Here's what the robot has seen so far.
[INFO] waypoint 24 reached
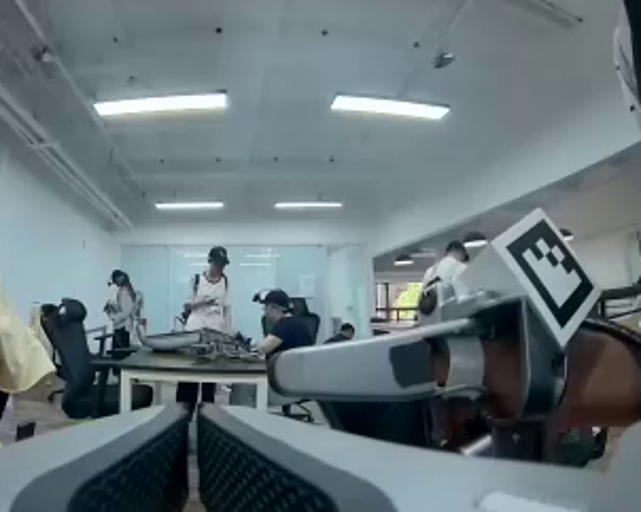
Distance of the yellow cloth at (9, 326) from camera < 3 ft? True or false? true
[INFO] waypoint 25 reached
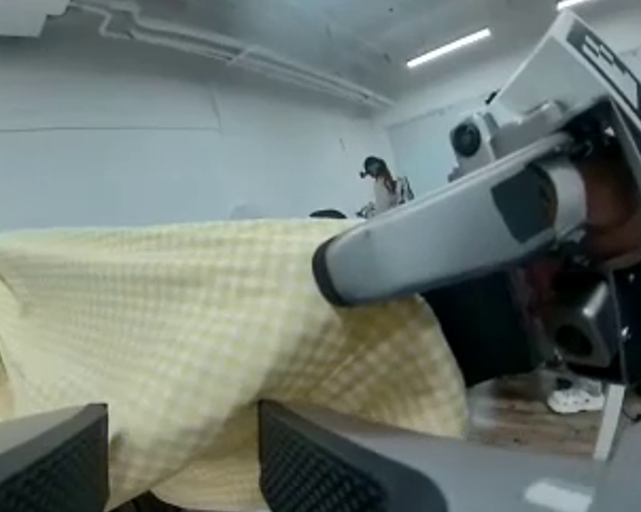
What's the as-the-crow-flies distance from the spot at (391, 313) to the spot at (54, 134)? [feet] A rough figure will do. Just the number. 8
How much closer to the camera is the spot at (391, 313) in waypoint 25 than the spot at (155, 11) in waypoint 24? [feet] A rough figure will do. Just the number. 7
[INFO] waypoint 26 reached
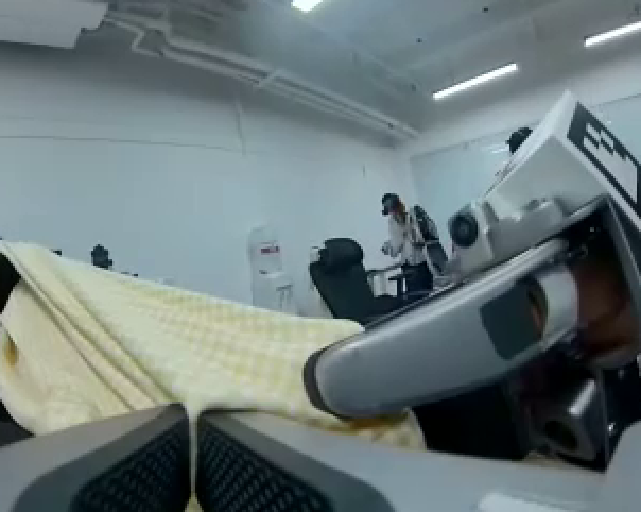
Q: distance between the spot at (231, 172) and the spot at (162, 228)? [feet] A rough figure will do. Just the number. 3
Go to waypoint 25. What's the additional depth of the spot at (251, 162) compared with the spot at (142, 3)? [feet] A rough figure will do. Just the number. 4
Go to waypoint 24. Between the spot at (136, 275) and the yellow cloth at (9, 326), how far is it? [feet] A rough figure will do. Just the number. 19
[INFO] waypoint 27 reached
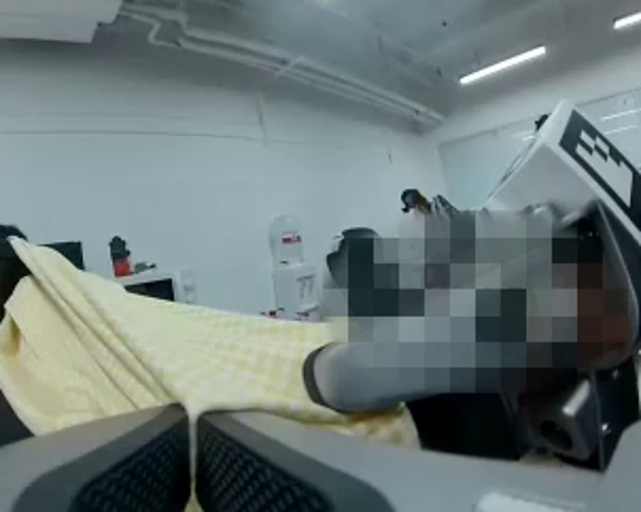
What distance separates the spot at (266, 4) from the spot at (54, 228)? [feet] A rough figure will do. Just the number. 10
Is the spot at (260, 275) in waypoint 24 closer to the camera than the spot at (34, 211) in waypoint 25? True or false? false
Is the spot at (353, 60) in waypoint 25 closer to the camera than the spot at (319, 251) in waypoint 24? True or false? true
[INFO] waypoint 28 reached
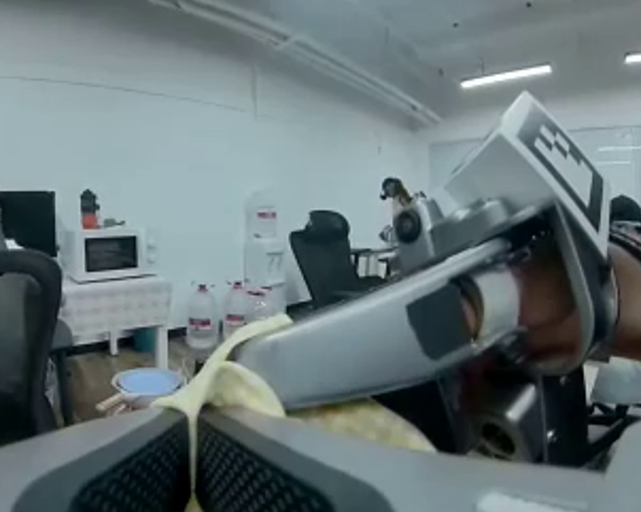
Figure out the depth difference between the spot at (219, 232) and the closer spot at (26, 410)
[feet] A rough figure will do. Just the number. 8
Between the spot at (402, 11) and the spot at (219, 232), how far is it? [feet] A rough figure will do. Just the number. 12
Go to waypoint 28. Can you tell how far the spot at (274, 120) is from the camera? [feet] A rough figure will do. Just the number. 11
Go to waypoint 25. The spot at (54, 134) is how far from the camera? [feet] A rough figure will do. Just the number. 5
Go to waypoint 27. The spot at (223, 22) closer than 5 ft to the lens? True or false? false
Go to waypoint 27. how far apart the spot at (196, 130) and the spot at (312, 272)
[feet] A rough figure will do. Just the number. 6
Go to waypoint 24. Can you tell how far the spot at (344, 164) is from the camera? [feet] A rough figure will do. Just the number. 20
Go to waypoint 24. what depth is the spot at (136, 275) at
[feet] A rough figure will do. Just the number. 18
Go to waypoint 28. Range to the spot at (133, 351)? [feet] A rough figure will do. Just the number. 7
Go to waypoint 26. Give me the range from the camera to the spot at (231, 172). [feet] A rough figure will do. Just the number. 10
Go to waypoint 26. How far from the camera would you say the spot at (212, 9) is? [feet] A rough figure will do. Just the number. 8
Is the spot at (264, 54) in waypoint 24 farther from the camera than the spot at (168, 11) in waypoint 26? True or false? true
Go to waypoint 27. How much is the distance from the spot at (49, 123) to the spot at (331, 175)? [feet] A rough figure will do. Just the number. 10
